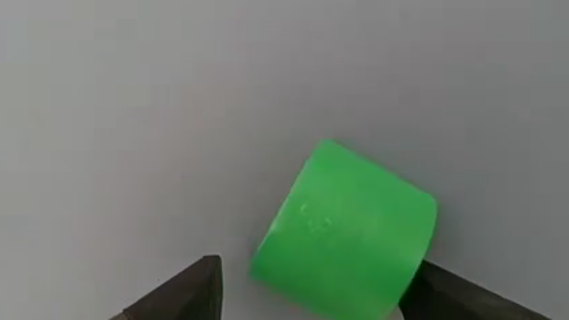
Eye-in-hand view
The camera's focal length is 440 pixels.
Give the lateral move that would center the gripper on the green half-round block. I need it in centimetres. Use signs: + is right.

0.3

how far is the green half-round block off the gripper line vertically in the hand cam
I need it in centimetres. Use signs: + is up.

1.6

